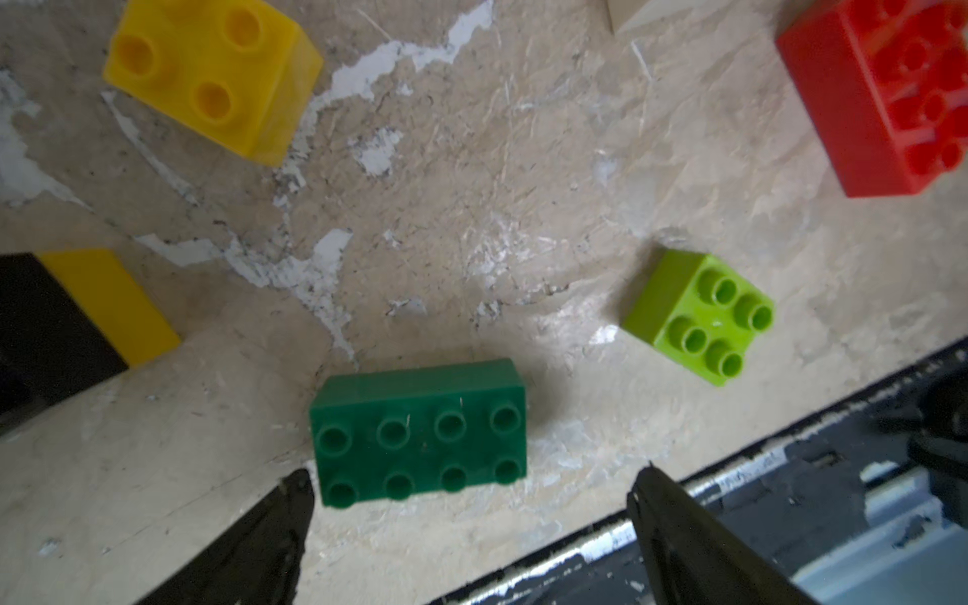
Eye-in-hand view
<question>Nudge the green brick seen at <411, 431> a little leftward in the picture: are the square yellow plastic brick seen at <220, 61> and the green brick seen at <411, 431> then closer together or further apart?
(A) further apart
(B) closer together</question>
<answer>B</answer>
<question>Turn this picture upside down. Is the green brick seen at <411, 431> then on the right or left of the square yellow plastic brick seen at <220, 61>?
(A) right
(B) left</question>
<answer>B</answer>
